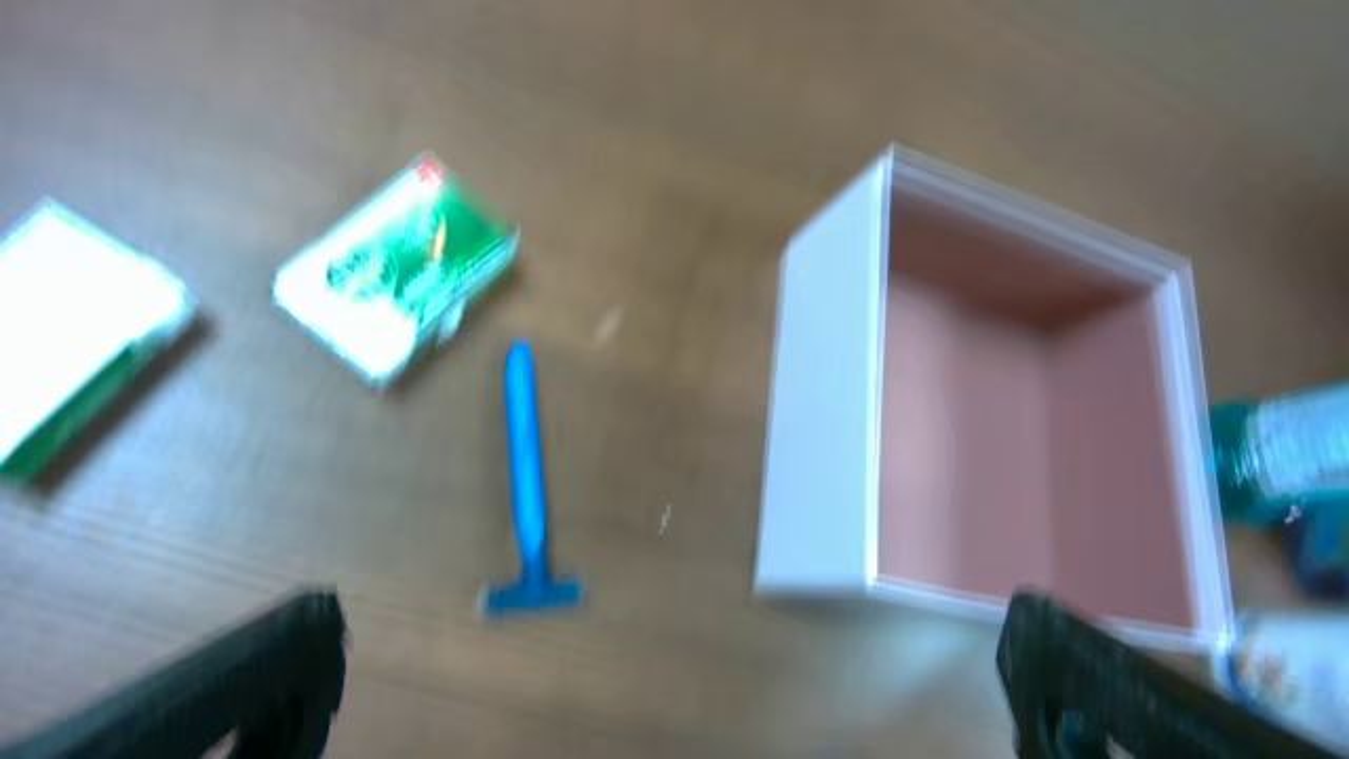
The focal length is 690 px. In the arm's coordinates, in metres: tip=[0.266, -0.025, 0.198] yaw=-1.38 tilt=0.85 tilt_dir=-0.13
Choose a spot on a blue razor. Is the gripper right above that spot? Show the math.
Blue razor: pixel (540, 591)
Spot straight below the gripper: (498, 618)
Offset right in the picture ≈ 0.015 m
Offset up in the picture ≈ 0.011 m
Picture right, in the arm's axes = (cos(yaw), sin(yaw)) = (cos(-1.38), sin(-1.38)) = (0.190, -0.982)
Picture up, in the arm's axes = (-sin(yaw), cos(yaw)) = (0.982, 0.190)
Move = offset right × picture right + offset up × picture up = 0.015 × (0.190, -0.982) + 0.011 × (0.982, 0.190) = (0.014, -0.013) m
New position = tip + move = (0.266, -0.025) + (0.014, -0.013) = (0.280, -0.038) m
Length of the move = √(0.014² + (-0.013)²) = 0.019 m
Lined up (within 0.02 m)? 0.019 < 0.02, so yes
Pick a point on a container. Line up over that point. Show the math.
Container: pixel (985, 471)
Spot straight below the gripper: (498, 618)
Offset right in the picture ≈ 0.270 m
Offset up in the picture ≈ 0.083 m
Picture right, in the arm's axes = (cos(yaw), sin(yaw)) = (cos(-1.38), sin(-1.38)) = (0.190, -0.982)
Picture up, in the arm's axes = (-sin(yaw), cos(yaw)) = (0.982, 0.190)
Move = offset right × picture right + offset up × picture up = 0.270 × (0.190, -0.982) + 0.083 × (0.982, 0.190) = (0.133, -0.249) m
New position = tip + move = (0.266, -0.025) + (0.133, -0.249) = (0.399, -0.274) m
Length of the move = √(0.133² + (-0.249)²) = 0.282 m
Lined up before moving (within 0.02 m)? 0.282 ≥ 0.02, so no
